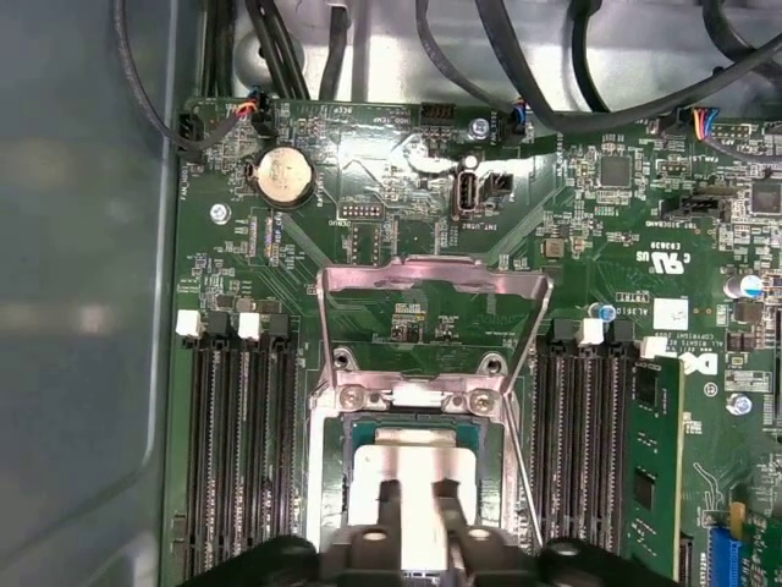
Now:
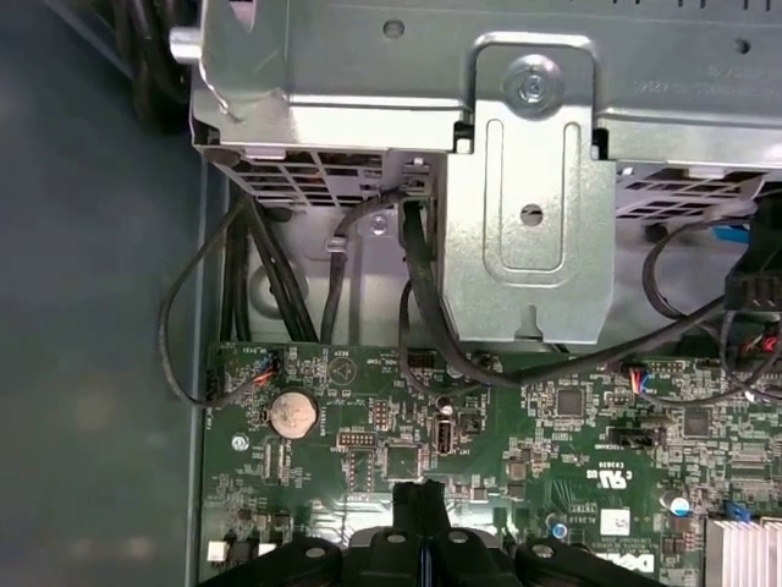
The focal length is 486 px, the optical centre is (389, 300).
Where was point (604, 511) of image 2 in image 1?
[657, 301]
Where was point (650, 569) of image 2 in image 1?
[713, 371]
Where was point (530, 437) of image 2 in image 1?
[569, 211]
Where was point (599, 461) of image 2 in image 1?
[651, 241]
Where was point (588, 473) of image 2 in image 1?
[638, 255]
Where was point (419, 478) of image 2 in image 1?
[436, 256]
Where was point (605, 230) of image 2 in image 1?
out of view
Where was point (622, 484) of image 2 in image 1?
[679, 269]
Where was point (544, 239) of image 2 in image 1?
out of view
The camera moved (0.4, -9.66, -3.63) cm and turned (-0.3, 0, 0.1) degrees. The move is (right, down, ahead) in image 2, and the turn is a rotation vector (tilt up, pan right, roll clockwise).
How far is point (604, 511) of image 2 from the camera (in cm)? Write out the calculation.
In image 1: (657, 301)
Lens distortion: small
Without the rotation = (657, 301) rotated by (0.3, 0, -0.1) degrees = (657, 298)
Parallax in y = 298 − 511 = -213 px
Pixels from centre = 298 − 300 = -2 px
Depth = (focal length × move down − pixels from centre × move ahead) ÷ parallax = (486 × (-9.66) − (-2) × (-3.63)) ÷ (-213) = (-4694.76 − 7.26) ÷ (-213) = -4702.02 ÷ (-213) = 22.1 cm
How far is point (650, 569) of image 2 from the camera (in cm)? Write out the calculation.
In image 1: (713, 371)
Lens distortion: small
Without the rotation = (713, 371) rotated by (0.3, 0, -0.1) degrees = (713, 368)
Parallax in y = 368 − 569 = -201 px
Pixels from centre = 368 − 300 = 68 px
Depth = (focal length × move down − pixels from centre × move ahead) ÷ parallax = (486 × (-9.66) − 68 × (-3.63)) ÷ (-201) = (-4694.76 − (-246.84)) ÷ (-201) = -4447.92 ÷ (-201) = 22.1 cm
